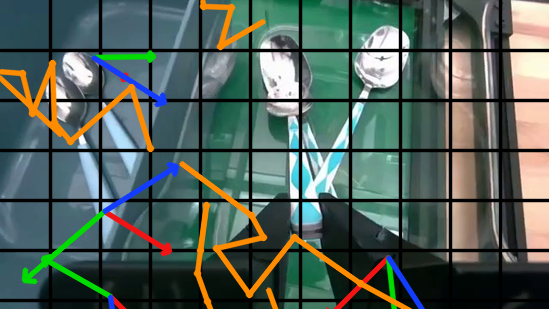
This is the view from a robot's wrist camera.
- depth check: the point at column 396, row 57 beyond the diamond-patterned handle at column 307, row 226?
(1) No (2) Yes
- 2
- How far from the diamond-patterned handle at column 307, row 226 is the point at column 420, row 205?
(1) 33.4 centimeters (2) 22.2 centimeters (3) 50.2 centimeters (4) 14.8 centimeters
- 4
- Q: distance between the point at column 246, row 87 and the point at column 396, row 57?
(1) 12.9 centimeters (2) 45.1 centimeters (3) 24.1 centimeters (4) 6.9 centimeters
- 1
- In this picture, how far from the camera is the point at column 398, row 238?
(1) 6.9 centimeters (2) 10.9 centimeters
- 1
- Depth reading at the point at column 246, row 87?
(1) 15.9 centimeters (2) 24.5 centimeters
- 2
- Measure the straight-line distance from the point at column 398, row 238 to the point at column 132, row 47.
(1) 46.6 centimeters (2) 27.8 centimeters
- 2
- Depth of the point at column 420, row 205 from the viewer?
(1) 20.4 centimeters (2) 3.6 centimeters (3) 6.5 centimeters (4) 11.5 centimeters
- 1
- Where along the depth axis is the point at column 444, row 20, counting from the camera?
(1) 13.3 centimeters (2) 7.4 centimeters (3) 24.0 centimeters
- 3
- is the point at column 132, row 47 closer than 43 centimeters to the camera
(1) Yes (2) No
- 1
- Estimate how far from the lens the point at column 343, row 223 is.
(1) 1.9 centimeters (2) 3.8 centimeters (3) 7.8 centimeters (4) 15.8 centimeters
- 3
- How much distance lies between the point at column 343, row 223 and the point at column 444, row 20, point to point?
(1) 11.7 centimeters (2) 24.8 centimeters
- 2
